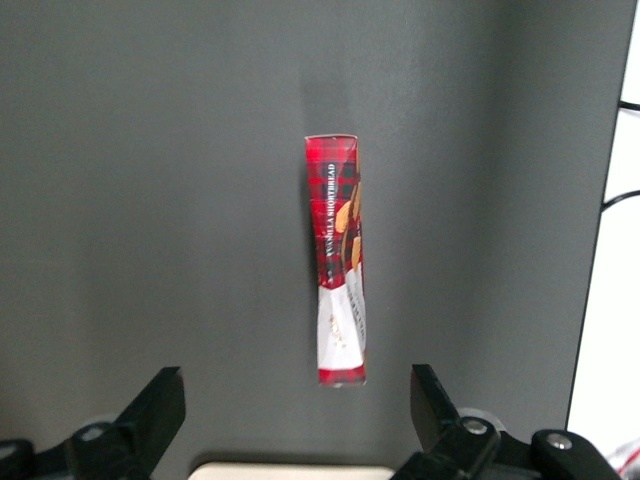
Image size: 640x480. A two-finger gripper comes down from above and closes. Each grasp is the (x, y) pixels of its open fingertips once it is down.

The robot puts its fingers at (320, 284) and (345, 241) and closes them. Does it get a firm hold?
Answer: No

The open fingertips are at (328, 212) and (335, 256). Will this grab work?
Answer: No

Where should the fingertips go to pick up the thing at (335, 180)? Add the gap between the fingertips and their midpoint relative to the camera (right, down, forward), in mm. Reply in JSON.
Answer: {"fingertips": [[307, 263], [358, 262]], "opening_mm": 44, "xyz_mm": [8, 15, 338]}

